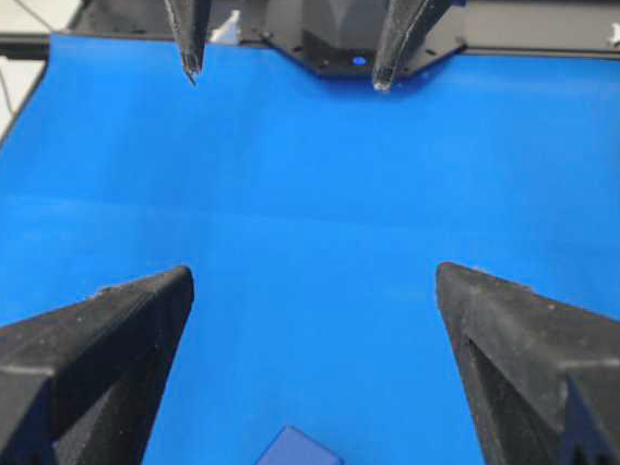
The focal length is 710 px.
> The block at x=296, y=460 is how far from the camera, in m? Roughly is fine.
0.36
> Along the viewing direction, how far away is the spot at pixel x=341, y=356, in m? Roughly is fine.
0.46
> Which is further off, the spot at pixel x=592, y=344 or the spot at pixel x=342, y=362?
spot at pixel x=342, y=362
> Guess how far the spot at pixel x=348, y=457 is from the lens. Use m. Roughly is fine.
0.41
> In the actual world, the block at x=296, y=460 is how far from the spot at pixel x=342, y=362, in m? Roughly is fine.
0.10
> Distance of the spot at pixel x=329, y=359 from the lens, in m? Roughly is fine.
0.46
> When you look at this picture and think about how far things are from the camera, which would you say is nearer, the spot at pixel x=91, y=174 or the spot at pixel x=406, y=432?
spot at pixel x=406, y=432
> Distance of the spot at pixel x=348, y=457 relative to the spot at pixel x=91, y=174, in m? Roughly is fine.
0.32
